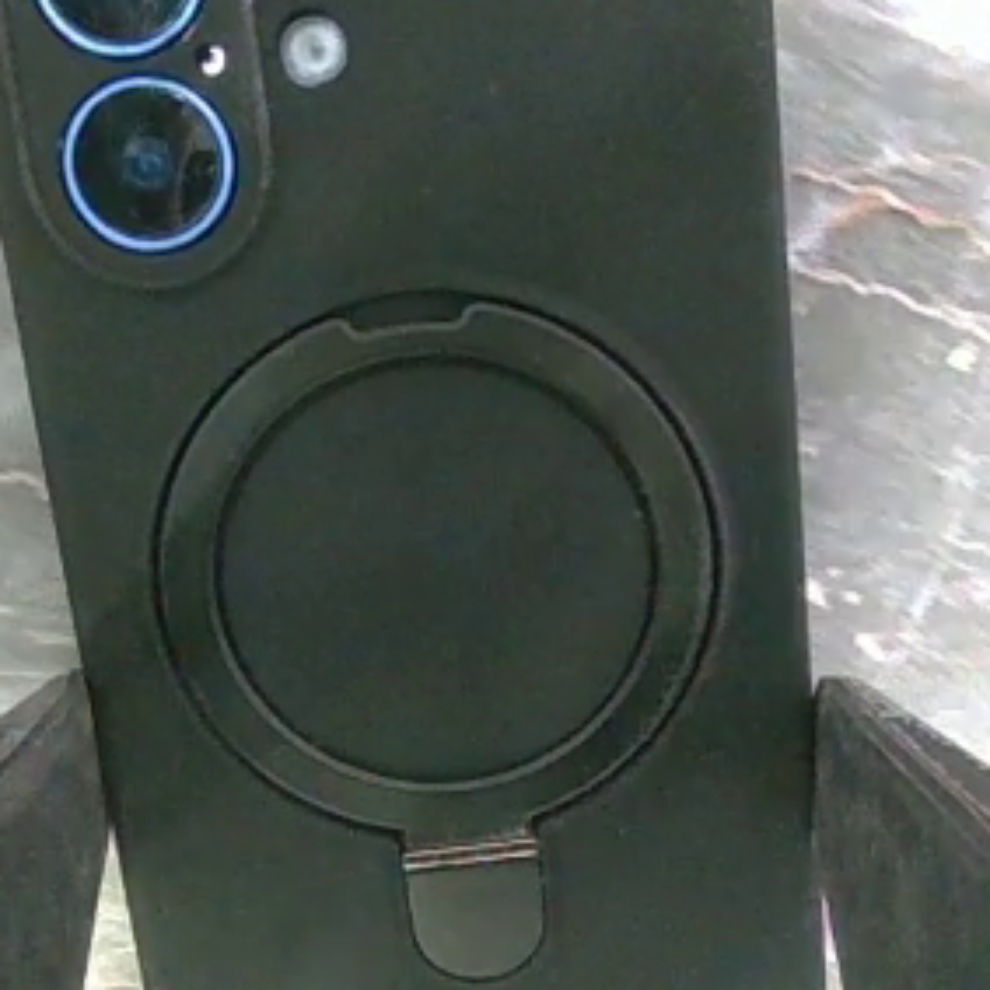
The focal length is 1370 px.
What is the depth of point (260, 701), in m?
0.141
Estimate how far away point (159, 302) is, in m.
0.133
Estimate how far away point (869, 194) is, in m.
0.156
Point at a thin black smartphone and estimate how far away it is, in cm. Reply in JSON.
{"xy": [376, 57], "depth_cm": 12.8}
